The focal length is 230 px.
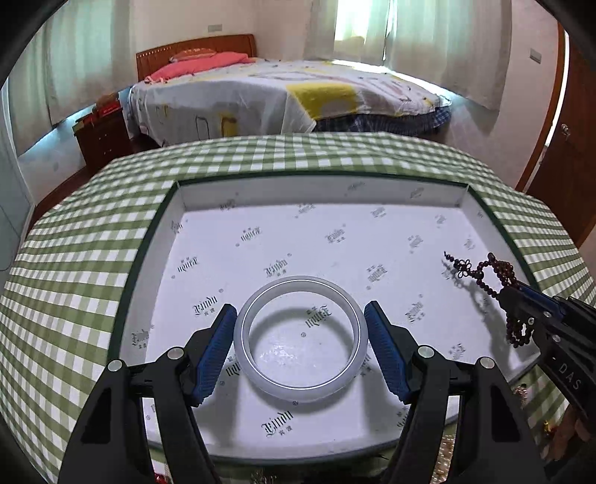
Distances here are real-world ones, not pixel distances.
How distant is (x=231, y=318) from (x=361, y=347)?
6.8 cm

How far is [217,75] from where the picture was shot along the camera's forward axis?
66.2cm

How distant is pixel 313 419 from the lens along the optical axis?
0.102m

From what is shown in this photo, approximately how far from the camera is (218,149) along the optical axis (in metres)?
0.309

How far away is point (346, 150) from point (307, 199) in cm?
16.6

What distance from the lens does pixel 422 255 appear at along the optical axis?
0.184 m

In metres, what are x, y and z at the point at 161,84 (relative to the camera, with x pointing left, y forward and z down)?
(0.869, 0.936, -1.023)

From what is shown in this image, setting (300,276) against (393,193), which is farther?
(393,193)

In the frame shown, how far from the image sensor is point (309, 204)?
0.220m

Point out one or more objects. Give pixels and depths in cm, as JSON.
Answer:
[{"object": "open tray", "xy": [157, 238], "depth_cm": 15.6}]

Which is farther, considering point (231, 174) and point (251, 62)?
point (251, 62)

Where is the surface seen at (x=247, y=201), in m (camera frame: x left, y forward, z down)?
(0.051, 0.214, -0.046)

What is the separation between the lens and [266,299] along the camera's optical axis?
128 millimetres

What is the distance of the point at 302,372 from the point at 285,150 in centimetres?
29.2

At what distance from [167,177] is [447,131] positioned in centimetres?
175.9

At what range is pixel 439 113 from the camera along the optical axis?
3.362 feet

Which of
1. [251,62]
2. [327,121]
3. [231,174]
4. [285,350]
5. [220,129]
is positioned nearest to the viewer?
[285,350]

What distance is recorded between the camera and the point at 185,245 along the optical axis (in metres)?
0.181
